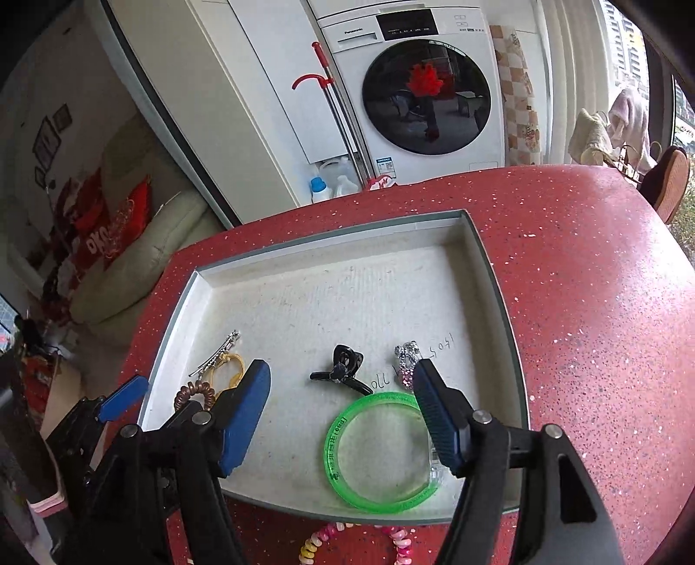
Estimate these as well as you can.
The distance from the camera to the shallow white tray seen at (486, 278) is sixteen centimetres.
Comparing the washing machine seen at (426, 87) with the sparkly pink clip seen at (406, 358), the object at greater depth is the washing machine.
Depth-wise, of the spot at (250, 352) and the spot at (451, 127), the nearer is the spot at (250, 352).
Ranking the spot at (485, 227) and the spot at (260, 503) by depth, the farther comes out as the spot at (485, 227).
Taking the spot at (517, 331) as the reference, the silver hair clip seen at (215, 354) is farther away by six centimetres.
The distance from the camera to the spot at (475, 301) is eighteen centimetres.
